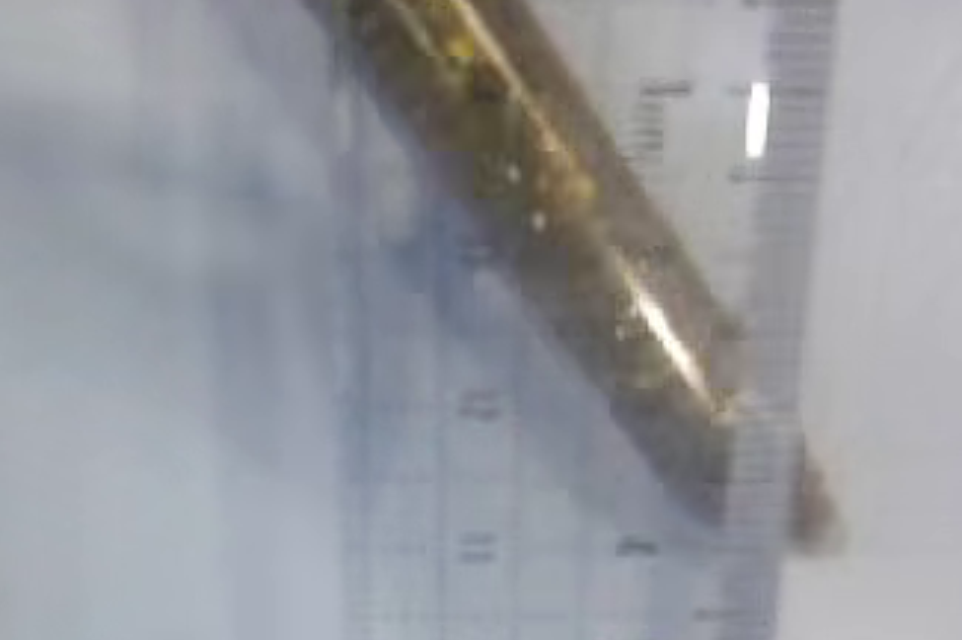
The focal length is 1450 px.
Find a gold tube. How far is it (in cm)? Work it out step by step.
Position in the image: (537, 173)
Edge pixels: (438, 176), (576, 79)
Span in the image = sqrt((576 - 438)**2 + (176 - 79)**2) = 169 px
Physical span ~ 1.1 cm
Distance from the camera = focal length * physical span / span in the image = 1450 * 1.1 / 169 = 9.4 cm
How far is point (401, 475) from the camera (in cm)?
10.6
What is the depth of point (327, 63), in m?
0.129
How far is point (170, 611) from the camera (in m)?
0.149
